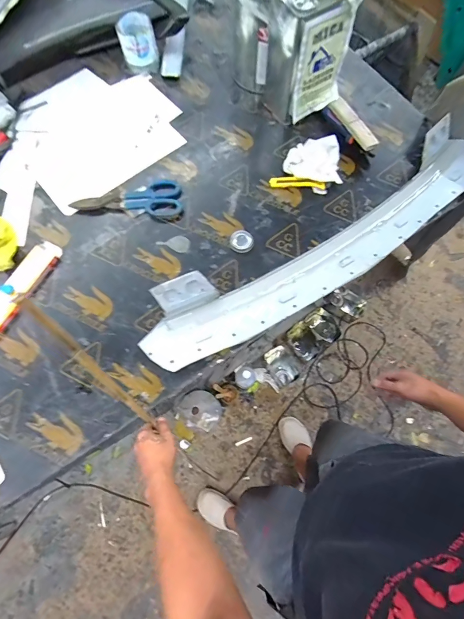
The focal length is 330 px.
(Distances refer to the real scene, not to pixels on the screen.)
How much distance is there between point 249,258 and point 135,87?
1.973 ft

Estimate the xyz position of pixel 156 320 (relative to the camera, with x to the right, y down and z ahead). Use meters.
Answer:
(-0.158, 0.024, 0.702)

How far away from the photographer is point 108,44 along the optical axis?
0.939 metres

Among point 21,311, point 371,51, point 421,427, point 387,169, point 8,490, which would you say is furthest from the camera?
point 421,427

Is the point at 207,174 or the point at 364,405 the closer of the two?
the point at 207,174

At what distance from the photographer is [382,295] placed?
1.594 meters

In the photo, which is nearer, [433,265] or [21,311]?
[21,311]

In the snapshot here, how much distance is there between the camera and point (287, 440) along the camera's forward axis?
1.378m

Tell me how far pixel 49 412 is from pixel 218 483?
912 mm

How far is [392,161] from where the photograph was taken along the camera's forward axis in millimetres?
806

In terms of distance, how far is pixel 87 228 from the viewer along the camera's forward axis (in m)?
0.777

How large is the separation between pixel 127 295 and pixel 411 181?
0.699 meters

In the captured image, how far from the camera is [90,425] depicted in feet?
2.078

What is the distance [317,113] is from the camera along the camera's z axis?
2.836 feet

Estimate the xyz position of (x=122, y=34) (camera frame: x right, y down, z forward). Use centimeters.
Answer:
(-27.0, -68.1, 86.9)

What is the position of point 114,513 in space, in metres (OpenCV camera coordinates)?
(-0.462, 0.807, 1.301)

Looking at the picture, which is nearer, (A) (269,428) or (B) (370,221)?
(B) (370,221)

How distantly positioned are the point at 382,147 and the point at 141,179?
0.590m

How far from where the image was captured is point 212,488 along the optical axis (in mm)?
1327

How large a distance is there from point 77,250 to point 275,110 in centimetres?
61.0

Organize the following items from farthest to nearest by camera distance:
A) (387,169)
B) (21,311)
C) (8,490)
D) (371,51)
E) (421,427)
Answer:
(421,427)
(371,51)
(387,169)
(21,311)
(8,490)

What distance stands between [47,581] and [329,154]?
172.2cm

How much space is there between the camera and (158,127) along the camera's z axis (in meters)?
0.887
